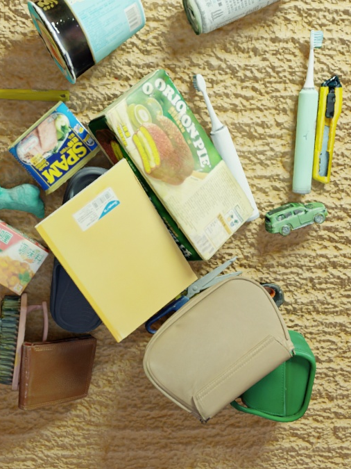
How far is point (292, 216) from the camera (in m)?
0.907
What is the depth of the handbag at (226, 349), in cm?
89.8
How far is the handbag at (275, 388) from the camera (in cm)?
96.9
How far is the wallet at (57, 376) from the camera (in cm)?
93.9
